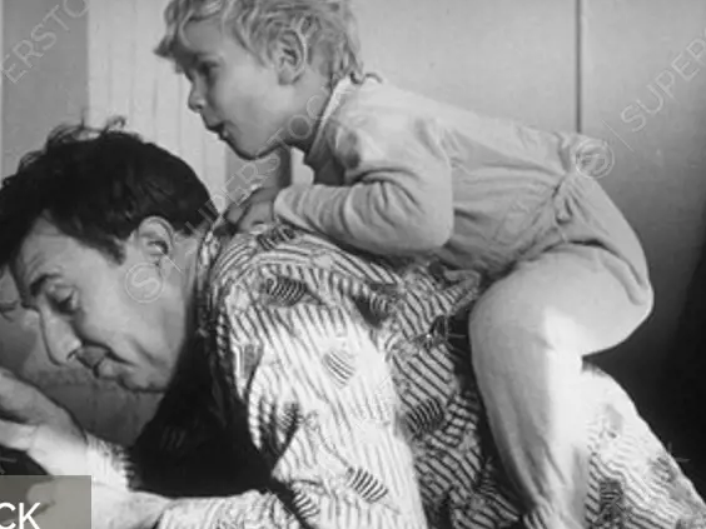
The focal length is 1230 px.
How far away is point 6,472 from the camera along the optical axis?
87.2 inches

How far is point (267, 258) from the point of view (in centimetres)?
208

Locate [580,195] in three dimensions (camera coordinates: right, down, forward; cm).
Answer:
(40, -12, 218)

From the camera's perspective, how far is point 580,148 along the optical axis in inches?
87.5

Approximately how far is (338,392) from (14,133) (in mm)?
767

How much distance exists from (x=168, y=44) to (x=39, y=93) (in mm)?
254

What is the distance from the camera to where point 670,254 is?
224 centimetres

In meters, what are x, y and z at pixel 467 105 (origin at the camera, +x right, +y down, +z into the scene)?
(0.21, -0.29, 2.21)

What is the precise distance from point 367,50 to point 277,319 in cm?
53

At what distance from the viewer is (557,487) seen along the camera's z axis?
2.09 m

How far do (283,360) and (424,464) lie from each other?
31cm

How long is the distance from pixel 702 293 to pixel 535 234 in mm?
366

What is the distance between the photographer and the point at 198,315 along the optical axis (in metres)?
2.14

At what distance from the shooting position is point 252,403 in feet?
6.74

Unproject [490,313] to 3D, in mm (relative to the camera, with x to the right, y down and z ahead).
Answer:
(233, 83, 2085)

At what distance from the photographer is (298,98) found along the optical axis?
215 cm

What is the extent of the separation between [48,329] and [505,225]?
32.4 inches

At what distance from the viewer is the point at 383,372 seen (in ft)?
6.81
